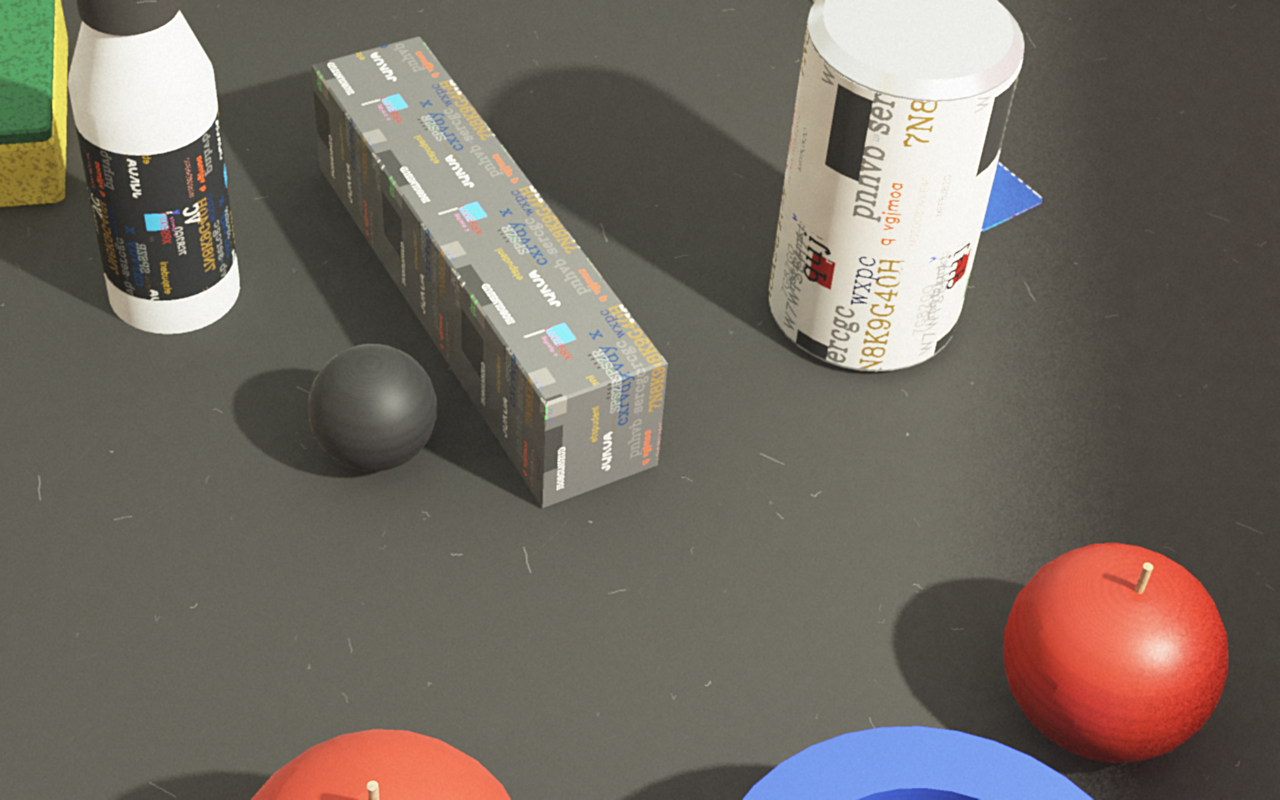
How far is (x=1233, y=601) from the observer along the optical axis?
0.596 metres

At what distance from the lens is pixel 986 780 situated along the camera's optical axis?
0.490m

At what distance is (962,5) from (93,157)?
10.72 inches

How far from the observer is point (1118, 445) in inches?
25.15

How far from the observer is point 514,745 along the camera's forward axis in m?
0.545

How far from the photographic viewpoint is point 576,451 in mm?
594

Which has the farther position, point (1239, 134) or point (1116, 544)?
point (1239, 134)

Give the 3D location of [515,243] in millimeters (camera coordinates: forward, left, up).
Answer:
(619, 40, 50)

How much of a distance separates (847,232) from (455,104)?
0.487ft

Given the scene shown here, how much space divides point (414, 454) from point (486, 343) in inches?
1.61

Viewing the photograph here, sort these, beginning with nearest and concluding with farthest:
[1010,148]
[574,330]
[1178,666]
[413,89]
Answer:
1. [1178,666]
2. [574,330]
3. [413,89]
4. [1010,148]

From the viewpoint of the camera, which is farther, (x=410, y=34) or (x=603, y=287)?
(x=410, y=34)

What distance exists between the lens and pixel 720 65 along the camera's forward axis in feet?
2.524

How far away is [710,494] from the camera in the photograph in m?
0.614

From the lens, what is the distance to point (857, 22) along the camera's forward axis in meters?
0.585

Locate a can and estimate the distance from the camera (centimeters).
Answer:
[890,174], 58.9 centimeters

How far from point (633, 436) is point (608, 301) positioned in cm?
4.3

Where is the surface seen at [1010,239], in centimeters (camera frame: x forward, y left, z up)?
(70.7, -13.5, 5.9)
